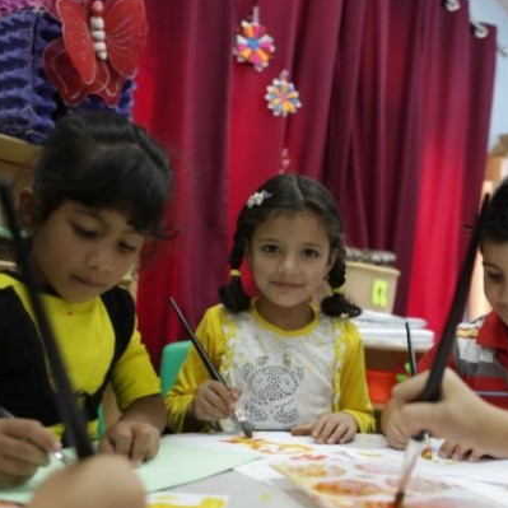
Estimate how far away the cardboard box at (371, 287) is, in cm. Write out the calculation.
Endpoints: (345, 283), (396, 291)
Real size ≈ 17.6 cm
Apparent size = √((396 - 345)² + (291 - 283)²) = 52 px
Focal length ≈ 660 px
Depth = focal length · real size / apparent size = 660 · 17.6 / 52 = 223.4 cm
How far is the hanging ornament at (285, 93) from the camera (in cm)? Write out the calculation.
Endpoints: (273, 78), (291, 114)
Real size ≈ 14.1 cm
Apparent size = √((291 - 273)² + (114 - 78)²) = 40 px
Depth = focal length · real size / apparent size = 660 · 14.1 / 40 = 232.7 cm
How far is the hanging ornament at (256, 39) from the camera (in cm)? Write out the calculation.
Endpoints: (255, 5), (255, 70)
Real size ≈ 22.1 cm
Apparent size = 70 - 5 = 65 px
Depth = focal length · real size / apparent size = 660 · 22.1 / 65 = 224.4 cm
